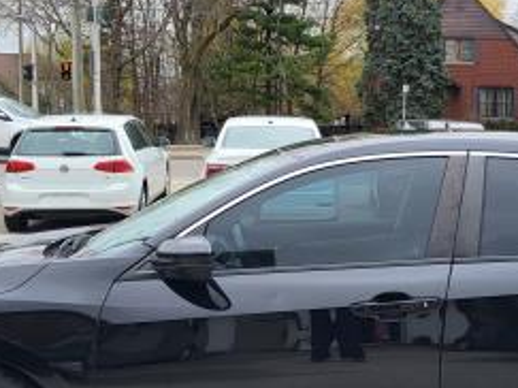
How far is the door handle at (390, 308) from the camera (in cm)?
332.0
